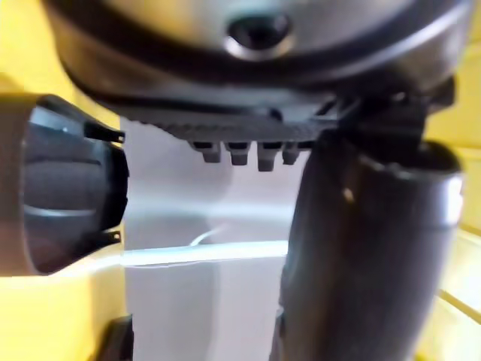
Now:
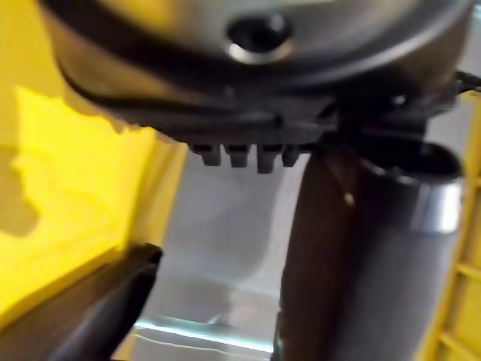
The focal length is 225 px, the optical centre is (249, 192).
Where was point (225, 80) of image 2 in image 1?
moved
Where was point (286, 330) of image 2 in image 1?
on the gripper
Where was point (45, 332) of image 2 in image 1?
[16, 190]
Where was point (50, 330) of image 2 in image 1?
[22, 191]
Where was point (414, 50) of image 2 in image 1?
on the gripper
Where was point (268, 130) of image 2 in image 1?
on the gripper
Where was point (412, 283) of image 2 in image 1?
moved
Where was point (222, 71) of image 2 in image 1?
moved
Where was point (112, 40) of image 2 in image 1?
on the gripper
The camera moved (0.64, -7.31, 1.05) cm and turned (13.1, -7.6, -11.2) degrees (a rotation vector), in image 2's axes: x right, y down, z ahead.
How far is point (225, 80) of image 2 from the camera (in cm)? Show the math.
Match in image 1: it moved, so can't triangulate
Depth by eye ≈ 4.6 cm
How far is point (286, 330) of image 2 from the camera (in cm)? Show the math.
Match in image 1: it moves with the camera, so can't triangulate
Depth by eye ≈ 6.9 cm
